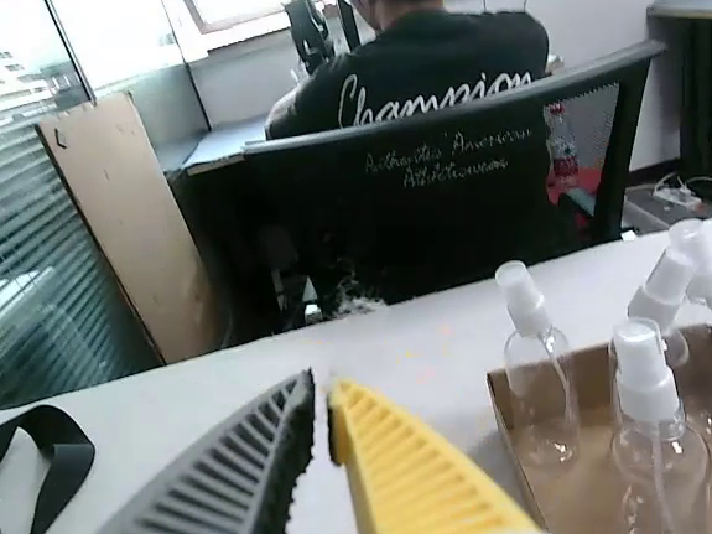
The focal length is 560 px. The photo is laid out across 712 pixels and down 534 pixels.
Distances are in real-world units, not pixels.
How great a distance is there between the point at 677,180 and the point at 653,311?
90.40 inches

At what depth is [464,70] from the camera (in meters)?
0.841

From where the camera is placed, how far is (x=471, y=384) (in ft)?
1.494

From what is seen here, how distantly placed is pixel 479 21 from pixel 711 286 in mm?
644

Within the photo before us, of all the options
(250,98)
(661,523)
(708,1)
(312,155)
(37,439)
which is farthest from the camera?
(250,98)

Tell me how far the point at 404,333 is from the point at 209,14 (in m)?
2.084

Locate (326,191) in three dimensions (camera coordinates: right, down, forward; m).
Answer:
(-0.040, -0.101, 0.745)

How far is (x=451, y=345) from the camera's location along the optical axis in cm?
51.0

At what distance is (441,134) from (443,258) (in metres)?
0.201

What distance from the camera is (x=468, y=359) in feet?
1.584

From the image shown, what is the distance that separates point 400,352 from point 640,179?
7.329 feet

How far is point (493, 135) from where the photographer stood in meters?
0.694

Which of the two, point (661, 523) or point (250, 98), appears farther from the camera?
point (250, 98)

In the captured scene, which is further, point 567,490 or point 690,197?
point 690,197

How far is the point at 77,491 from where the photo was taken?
47.7 centimetres

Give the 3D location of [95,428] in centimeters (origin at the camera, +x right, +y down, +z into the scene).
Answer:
(-25.5, 15.8, 55.2)

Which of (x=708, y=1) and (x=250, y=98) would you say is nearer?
(x=708, y=1)

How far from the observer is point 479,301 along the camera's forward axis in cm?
55.9

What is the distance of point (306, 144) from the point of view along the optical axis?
0.697 m

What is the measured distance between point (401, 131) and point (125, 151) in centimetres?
85.8

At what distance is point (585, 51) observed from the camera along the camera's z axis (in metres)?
2.174

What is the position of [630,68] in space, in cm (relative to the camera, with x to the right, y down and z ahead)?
(31.4, -22.7, 64.2)

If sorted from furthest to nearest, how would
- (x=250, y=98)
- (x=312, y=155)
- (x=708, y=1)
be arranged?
(x=250, y=98)
(x=708, y=1)
(x=312, y=155)
